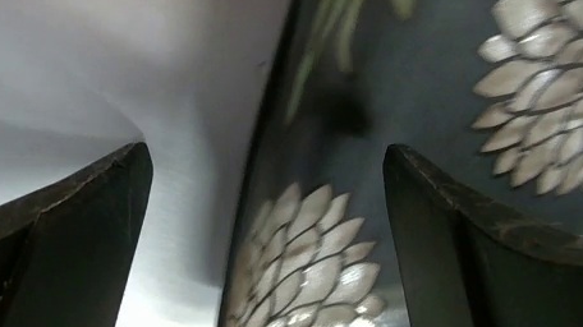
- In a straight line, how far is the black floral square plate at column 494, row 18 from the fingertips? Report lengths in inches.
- Approximately 3.0 inches
